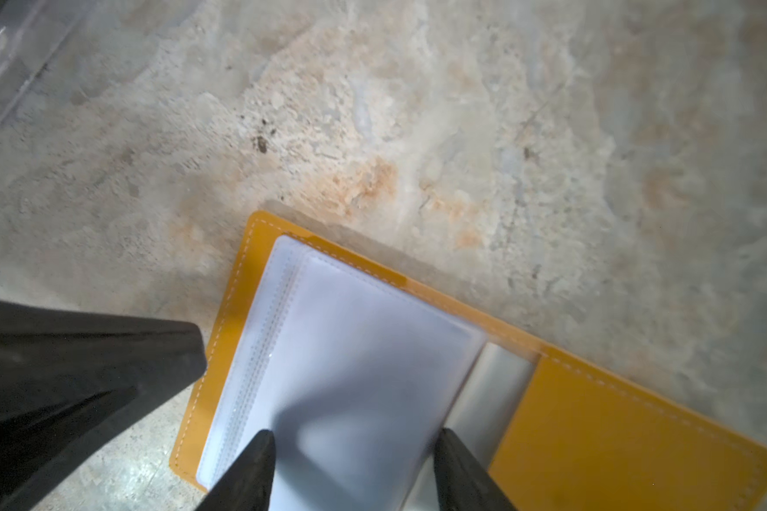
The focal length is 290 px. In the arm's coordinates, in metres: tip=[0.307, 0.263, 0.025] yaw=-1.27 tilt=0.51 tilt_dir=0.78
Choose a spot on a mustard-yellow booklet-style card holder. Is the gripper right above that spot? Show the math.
Mustard-yellow booklet-style card holder: pixel (602, 452)
Spot straight below the gripper: (346, 447)
Error right in the image ~ 0.075 m
Error up in the image ~ 0.003 m
Image right, in the arm's axes = (cos(yaw), sin(yaw)) = (cos(-1.27), sin(-1.27)) = (0.296, -0.955)
Image up, in the arm's axes = (-sin(yaw), cos(yaw)) = (0.955, 0.296)
Move = error right * image right + error up * image up = 0.075 * (0.296, -0.955) + 0.003 * (0.955, 0.296) = (0.025, -0.071) m
New position = tip + move = (0.307, 0.263) + (0.025, -0.071) = (0.332, 0.192) m
Distance to move = sqrt(0.025**2 + (-0.071)**2) = 0.075 m
Lined up (within 0.02 m)? 0.075 >= 0.02, so no
